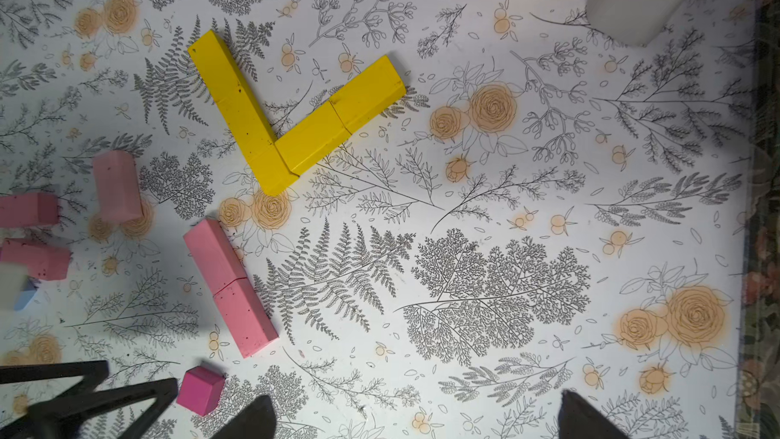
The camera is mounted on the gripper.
**Suppose another picture is butted against this photo's right edge. Is the matte pink brick seen at (220, 268) nearer that shared border than the opposite edge?**
No.

**To move the matte pink brick seen at (220, 268) toward the middle of the image, do I slide it left or right?**
Right.

**Sorting detections by x ascending, would the pink block seen at (115, 166) come after or before an object sitting exactly at the image centre?**
Before.

